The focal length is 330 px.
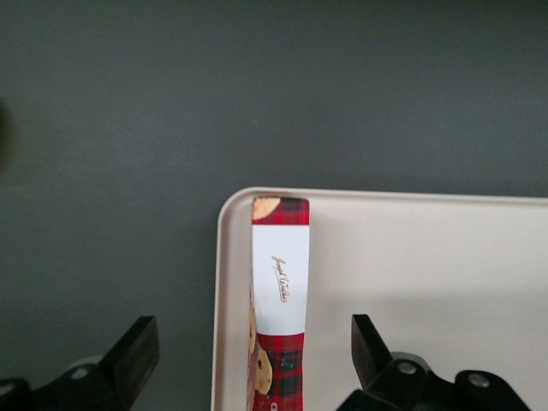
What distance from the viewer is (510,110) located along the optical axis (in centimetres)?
30.7

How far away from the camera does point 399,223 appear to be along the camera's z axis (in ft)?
0.982

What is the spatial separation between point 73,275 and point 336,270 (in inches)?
9.04

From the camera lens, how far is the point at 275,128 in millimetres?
297

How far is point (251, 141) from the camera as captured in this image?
0.969ft

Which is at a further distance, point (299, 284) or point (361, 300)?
point (361, 300)

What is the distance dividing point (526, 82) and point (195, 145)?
311mm

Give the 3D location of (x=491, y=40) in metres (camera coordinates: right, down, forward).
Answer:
(0.200, -0.158, 0.307)

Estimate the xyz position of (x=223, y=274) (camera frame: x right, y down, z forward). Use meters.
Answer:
(-0.047, 0.056, 0.289)

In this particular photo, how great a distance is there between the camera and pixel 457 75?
1.002 ft

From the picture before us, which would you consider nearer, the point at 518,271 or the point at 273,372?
the point at 273,372

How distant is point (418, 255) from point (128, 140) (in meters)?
0.278

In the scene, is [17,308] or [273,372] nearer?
[273,372]

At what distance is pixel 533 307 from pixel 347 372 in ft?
0.593

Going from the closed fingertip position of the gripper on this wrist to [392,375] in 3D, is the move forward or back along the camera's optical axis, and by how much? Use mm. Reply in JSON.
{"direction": "back", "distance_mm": 64}

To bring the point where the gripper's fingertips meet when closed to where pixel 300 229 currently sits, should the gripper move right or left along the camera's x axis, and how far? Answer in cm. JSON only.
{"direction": "right", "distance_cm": 2.7}

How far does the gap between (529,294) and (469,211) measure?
0.306ft

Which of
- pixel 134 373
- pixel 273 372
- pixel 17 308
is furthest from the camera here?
pixel 17 308

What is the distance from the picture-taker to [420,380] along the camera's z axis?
9.7 centimetres

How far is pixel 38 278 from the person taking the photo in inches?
11.20

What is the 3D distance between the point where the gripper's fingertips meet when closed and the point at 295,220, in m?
0.069

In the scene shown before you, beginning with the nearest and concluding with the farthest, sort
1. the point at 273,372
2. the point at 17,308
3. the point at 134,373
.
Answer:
the point at 134,373 → the point at 273,372 → the point at 17,308

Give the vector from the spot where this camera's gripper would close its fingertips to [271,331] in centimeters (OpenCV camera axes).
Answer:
(0.9, 2.3, 4.1)

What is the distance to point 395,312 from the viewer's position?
11.67 inches

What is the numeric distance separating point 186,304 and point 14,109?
0.226 metres

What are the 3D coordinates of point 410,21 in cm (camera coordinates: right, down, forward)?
(12.4, -17.4, 30.4)

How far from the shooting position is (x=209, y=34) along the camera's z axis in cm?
29.6
